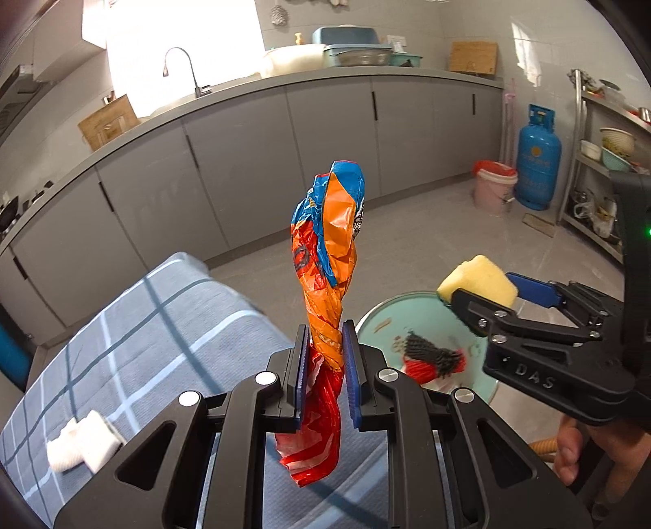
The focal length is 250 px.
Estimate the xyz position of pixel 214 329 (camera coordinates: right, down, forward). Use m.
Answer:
(-0.118, 0.069, 0.251)

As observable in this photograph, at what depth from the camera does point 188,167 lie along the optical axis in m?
0.845

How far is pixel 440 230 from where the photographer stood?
1.125 metres

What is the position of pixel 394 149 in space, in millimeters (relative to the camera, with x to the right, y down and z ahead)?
(372, -609, 1160)

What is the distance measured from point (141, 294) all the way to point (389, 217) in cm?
118.0

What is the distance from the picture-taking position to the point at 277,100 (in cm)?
83.2

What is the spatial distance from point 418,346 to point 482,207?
3.896 feet

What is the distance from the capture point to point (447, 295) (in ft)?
0.537

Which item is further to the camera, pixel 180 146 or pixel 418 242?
pixel 418 242

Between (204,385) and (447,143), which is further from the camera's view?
(447,143)

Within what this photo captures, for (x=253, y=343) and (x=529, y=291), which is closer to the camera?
(x=529, y=291)

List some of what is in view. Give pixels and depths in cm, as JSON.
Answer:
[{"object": "twisted wrapper", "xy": [328, 261], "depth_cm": 11.5}]

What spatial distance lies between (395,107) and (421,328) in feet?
3.602

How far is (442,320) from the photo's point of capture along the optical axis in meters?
0.381

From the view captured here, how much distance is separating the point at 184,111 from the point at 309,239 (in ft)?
3.162

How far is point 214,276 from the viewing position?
113.2 centimetres

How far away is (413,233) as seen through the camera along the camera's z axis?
1145mm

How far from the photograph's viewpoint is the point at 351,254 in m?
0.116
